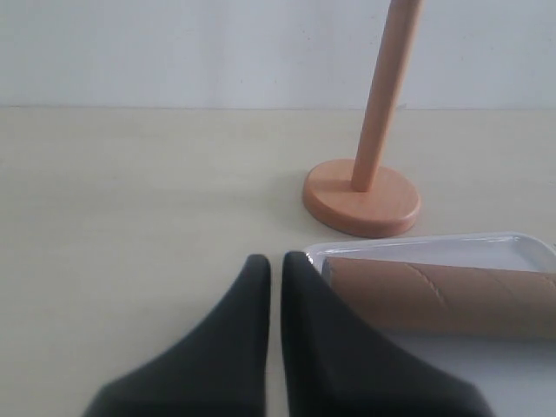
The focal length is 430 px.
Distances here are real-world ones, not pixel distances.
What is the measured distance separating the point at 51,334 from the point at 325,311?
0.992ft

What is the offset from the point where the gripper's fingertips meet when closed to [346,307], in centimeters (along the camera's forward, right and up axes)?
(-3.5, 1.2, 0.9)

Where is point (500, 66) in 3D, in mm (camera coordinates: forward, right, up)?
(699, 363, 199)

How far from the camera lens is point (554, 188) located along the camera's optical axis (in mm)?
543

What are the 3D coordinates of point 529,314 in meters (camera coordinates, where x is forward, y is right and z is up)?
(0.310, 0.182, -0.090)

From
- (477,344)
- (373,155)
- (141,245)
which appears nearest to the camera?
(477,344)

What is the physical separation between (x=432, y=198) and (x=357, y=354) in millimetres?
470

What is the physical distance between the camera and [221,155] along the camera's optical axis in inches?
22.12

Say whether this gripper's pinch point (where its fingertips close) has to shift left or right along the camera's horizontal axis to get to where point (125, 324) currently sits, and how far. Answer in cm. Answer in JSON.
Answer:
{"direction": "left", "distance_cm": 11.7}

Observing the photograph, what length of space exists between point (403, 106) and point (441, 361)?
492mm

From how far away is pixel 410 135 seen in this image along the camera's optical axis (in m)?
0.649

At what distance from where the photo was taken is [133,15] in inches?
23.36

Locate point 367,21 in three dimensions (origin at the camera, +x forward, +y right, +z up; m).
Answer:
(0.634, 0.135, 0.247)

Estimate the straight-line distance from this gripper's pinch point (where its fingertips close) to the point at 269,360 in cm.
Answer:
21.6

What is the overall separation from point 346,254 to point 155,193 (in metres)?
0.220

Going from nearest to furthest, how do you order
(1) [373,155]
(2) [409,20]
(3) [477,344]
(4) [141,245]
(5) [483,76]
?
(3) [477,344] < (2) [409,20] < (4) [141,245] < (1) [373,155] < (5) [483,76]

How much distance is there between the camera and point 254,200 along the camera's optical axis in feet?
1.574

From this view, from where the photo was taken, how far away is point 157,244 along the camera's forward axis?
0.407 metres

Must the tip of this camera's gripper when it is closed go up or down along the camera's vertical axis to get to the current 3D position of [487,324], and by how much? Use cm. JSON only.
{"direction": "down", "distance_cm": 6.6}

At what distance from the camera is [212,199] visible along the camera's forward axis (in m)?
0.476

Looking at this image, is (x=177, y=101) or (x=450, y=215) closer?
(x=450, y=215)

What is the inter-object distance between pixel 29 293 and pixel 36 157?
0.233m

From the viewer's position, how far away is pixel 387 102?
413mm

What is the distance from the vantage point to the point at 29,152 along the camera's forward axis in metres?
0.532

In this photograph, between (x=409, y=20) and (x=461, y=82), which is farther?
(x=461, y=82)

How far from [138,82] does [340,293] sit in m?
0.486

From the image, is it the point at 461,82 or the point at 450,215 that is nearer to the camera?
the point at 450,215
